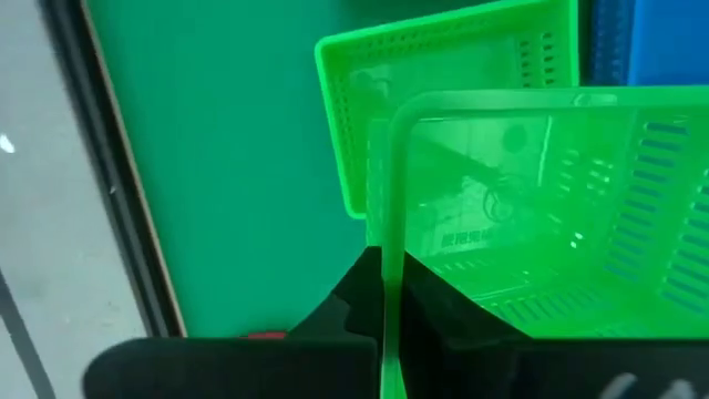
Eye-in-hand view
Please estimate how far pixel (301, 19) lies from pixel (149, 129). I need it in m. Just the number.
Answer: 0.148
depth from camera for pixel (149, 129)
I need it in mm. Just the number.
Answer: 284
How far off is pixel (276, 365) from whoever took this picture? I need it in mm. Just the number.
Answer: 36
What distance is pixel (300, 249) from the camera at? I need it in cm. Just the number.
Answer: 30.8
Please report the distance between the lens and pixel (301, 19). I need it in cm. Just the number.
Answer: 26.3
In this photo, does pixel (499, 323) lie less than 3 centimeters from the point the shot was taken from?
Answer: No
